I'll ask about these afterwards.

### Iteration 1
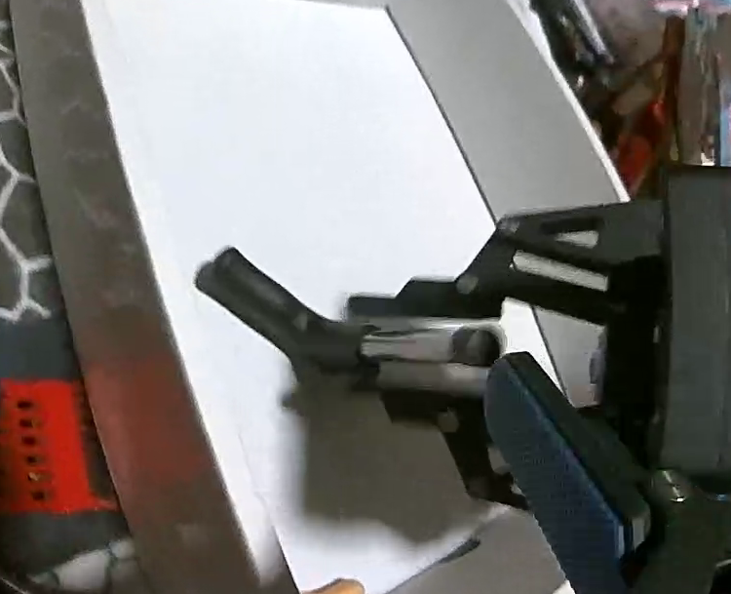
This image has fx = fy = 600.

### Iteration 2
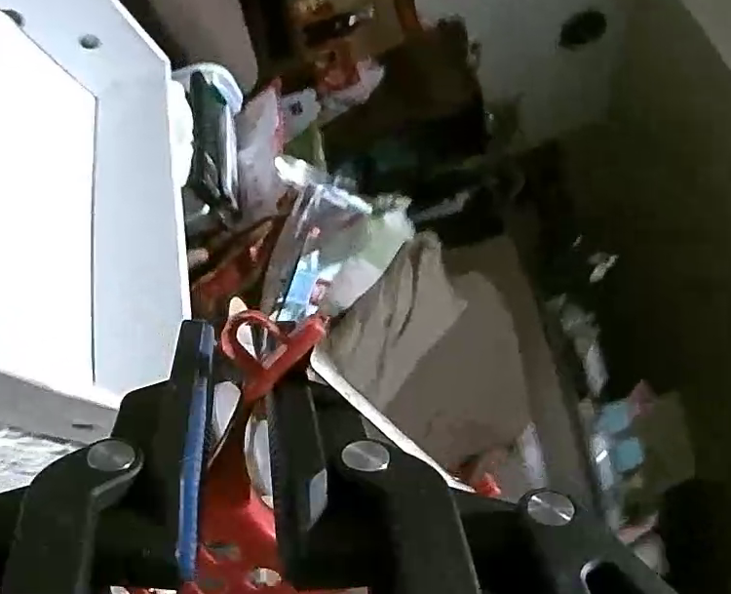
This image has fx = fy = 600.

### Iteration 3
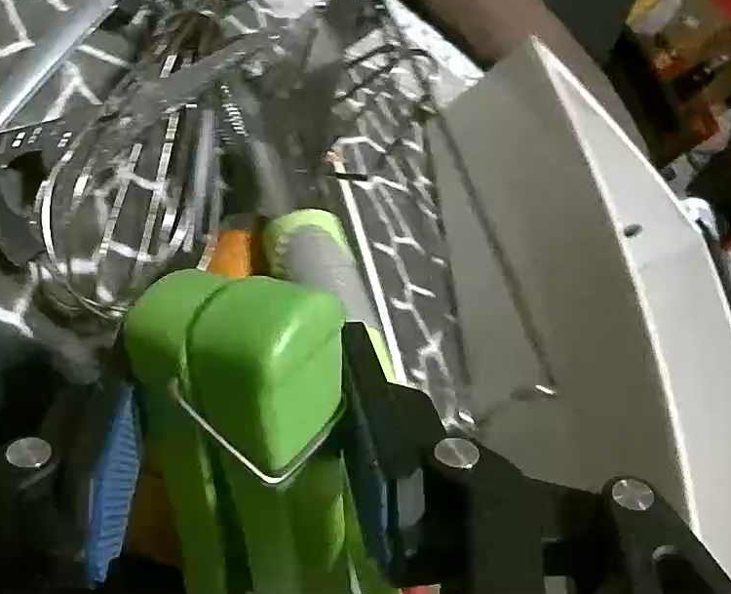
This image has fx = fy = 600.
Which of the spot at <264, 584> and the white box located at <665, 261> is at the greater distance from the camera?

the white box located at <665, 261>

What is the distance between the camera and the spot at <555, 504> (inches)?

3.3 inches

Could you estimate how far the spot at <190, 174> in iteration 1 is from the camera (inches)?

11.2 inches

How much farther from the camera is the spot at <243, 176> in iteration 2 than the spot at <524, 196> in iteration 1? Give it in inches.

12.0 inches

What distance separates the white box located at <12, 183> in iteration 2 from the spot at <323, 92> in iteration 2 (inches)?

82.9 inches

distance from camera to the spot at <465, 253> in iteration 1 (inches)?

15.7 inches

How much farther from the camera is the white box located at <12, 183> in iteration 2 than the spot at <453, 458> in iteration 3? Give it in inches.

13.4 inches

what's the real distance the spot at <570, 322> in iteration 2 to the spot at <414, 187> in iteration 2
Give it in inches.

50.6 inches

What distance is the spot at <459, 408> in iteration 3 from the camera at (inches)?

11.4 inches

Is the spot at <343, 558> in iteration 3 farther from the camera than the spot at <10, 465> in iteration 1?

no

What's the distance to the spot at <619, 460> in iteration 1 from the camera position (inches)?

3.4 inches

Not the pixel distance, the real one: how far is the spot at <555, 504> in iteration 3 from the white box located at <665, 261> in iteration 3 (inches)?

21.1 inches

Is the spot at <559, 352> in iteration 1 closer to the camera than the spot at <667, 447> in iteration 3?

no

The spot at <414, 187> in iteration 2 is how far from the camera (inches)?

126.7 inches

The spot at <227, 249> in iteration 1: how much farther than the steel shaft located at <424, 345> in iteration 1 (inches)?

1.8 inches

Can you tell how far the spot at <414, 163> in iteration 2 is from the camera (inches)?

117.0 inches

